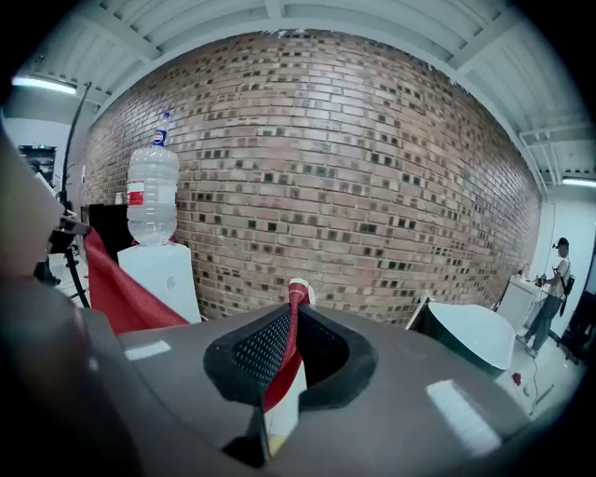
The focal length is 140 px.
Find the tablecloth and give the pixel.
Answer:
(281,374)

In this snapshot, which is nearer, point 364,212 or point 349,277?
point 364,212

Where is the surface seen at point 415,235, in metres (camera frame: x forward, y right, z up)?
(0.662, 0.677, 0.006)

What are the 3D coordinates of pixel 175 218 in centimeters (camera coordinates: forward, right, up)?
(56.1, -58.9, 8.7)

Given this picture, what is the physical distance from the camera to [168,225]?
0.519 meters

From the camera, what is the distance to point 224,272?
2.569ft

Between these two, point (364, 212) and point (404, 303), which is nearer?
point (364, 212)

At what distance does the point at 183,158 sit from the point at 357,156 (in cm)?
98.3

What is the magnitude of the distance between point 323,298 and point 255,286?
404 mm

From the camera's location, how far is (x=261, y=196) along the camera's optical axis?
2.225 ft

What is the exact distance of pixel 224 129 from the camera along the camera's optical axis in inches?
24.15

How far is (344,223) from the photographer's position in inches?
26.73

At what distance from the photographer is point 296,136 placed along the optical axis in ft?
1.994

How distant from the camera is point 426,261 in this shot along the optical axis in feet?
2.252

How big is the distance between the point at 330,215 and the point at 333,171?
214mm

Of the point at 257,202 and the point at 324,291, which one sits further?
the point at 324,291

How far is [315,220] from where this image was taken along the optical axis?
0.686m

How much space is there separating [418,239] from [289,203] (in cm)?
76.3
